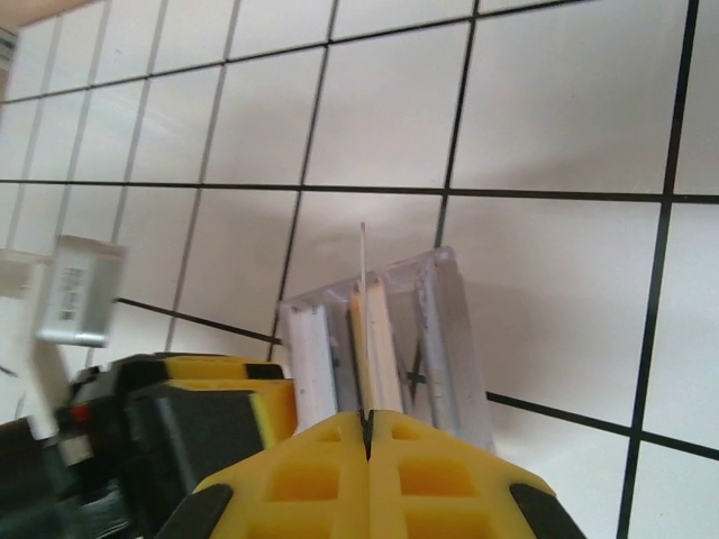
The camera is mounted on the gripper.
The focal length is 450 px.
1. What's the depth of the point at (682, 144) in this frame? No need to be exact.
7 inches
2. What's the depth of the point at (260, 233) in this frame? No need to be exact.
12 inches
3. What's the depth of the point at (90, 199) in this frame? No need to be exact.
16 inches
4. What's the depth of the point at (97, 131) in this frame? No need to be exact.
17 inches
